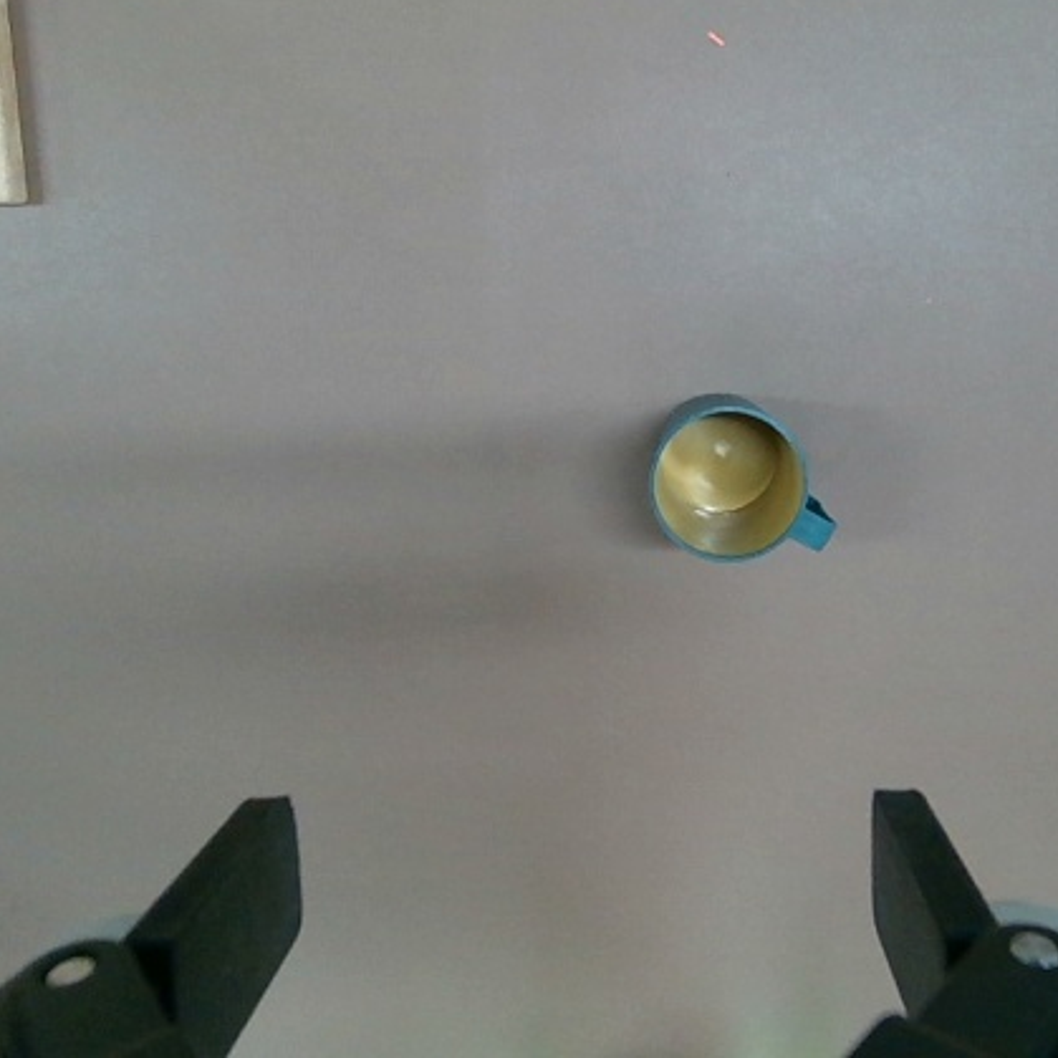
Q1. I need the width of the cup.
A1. ~9.5 centimeters.

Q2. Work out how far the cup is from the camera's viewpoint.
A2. ~59.9 centimeters.

